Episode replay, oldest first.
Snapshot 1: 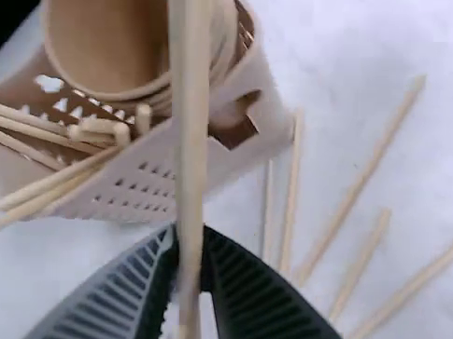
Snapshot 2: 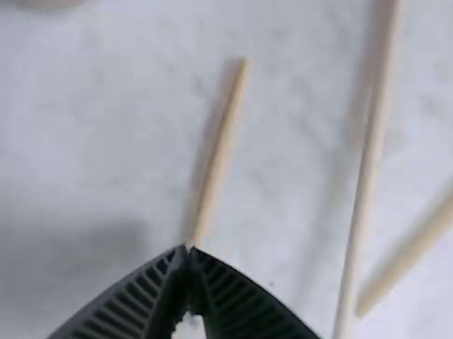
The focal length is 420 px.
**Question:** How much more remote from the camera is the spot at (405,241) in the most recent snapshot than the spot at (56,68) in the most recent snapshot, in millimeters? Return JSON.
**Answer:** {"value_mm": 49}

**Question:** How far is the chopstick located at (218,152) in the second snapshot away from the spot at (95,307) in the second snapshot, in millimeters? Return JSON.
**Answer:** {"value_mm": 56}

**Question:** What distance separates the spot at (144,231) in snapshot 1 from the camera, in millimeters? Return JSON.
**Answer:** {"value_mm": 331}

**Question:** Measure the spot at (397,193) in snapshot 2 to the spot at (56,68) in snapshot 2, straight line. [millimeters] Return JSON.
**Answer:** {"value_mm": 113}

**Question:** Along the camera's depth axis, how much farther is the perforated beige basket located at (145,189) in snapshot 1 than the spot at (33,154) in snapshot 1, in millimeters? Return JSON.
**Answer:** {"value_mm": 36}

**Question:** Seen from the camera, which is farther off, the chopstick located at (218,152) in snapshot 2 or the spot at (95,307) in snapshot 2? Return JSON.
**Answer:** {"value": "chopstick located at (218,152) in snapshot 2"}

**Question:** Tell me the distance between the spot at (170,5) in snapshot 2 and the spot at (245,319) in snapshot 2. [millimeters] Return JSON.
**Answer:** {"value_mm": 77}

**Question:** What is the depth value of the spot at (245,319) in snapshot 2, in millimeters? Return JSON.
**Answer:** {"value_mm": 97}

